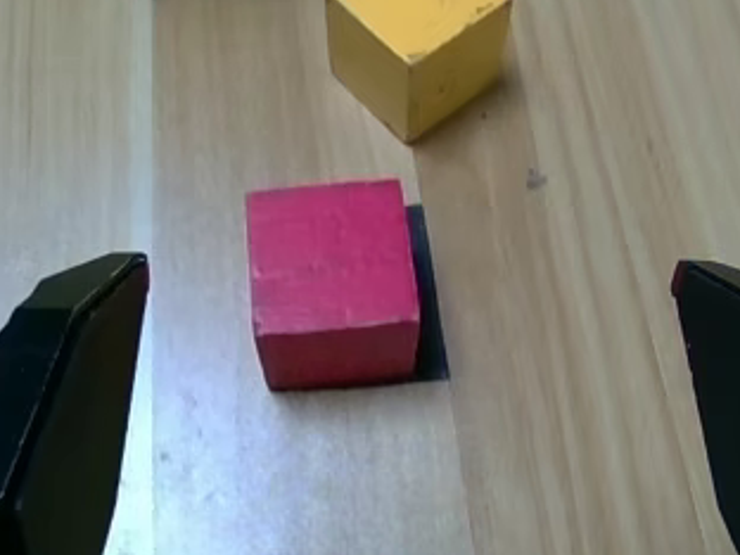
**Could a parallel gripper set to 3 centimetres close around the red block?**
No.

